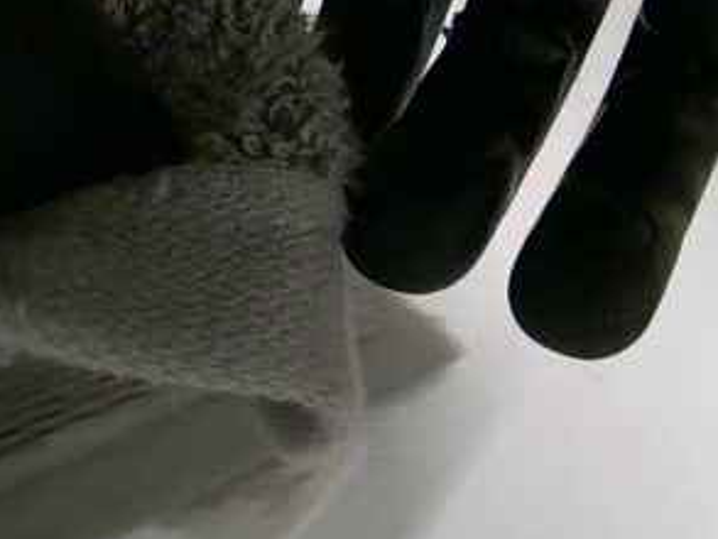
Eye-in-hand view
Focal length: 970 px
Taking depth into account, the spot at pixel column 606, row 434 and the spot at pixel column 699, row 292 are 4 in apart.
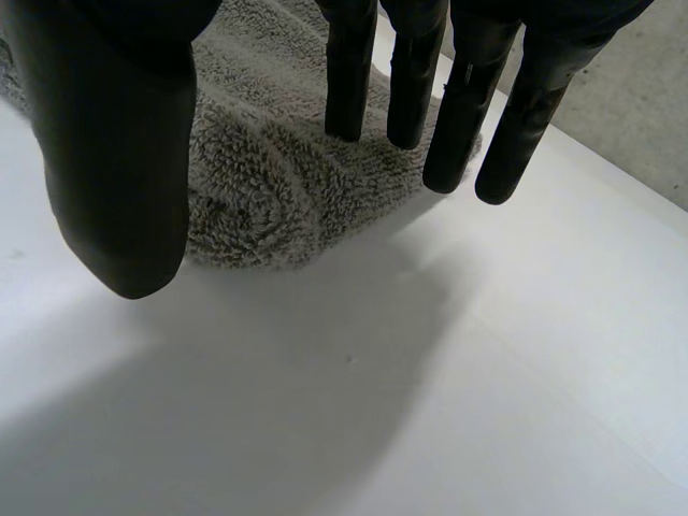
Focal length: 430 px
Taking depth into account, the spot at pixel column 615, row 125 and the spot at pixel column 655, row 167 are 3 in apart.
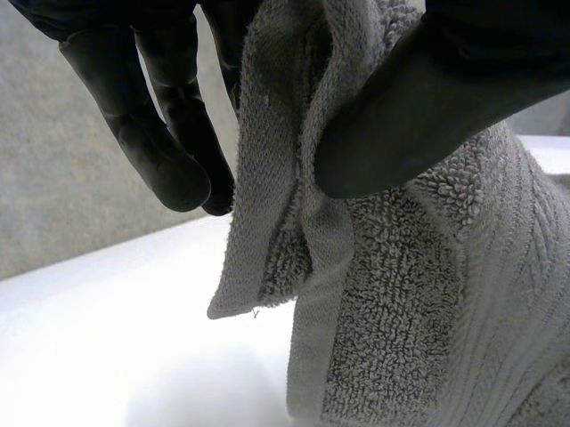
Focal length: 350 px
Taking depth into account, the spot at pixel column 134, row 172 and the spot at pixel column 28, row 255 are 9 in apart.
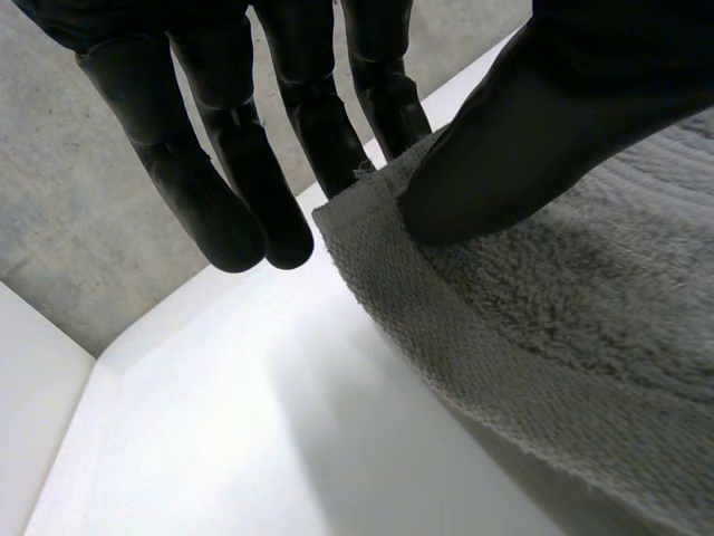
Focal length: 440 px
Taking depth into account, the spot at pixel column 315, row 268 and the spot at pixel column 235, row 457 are 7 in apart.
